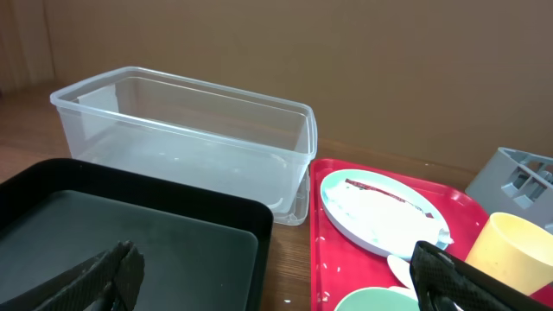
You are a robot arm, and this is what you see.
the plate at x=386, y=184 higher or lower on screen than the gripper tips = Higher.
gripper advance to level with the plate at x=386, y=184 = 34 cm.
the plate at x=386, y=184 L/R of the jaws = Right.
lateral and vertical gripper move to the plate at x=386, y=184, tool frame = Right 19 cm and down 18 cm.
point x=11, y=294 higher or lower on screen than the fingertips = Lower.
